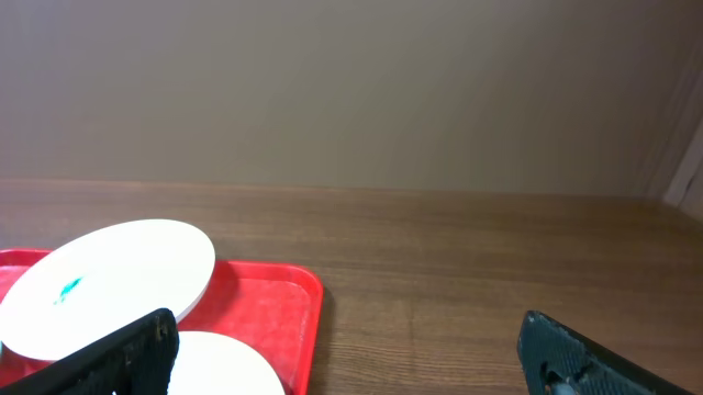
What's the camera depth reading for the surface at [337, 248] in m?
Maybe 0.462 m.

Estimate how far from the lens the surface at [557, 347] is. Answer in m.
It's roughly 0.078 m from the lens.

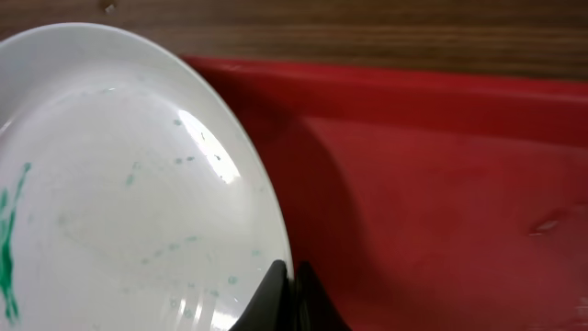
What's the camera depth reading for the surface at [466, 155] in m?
Maybe 0.102 m.

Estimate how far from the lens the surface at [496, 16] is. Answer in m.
It's roughly 0.106 m from the lens.

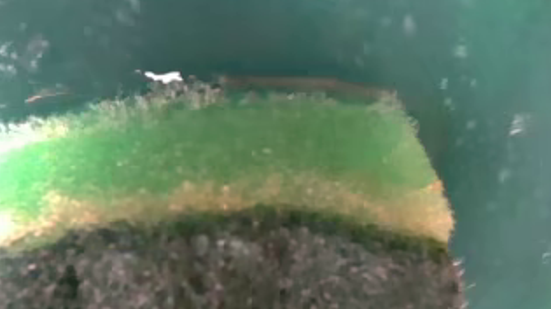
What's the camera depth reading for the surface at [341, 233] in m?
Maybe 0.061 m.

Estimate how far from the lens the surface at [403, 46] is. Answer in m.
It's roughly 0.074 m from the lens.

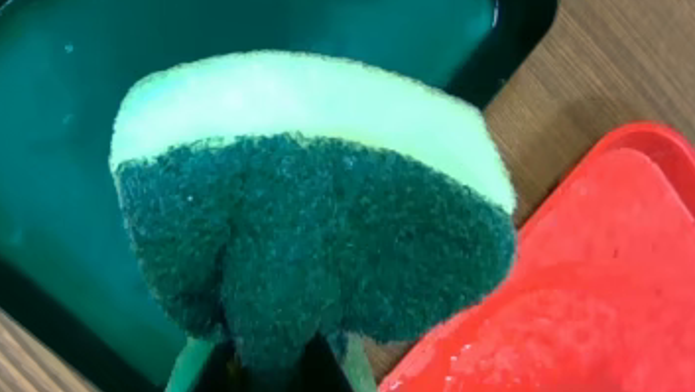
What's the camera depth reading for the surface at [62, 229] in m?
Maybe 0.261 m.

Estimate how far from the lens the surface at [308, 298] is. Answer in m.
It's roughly 0.080 m from the lens.

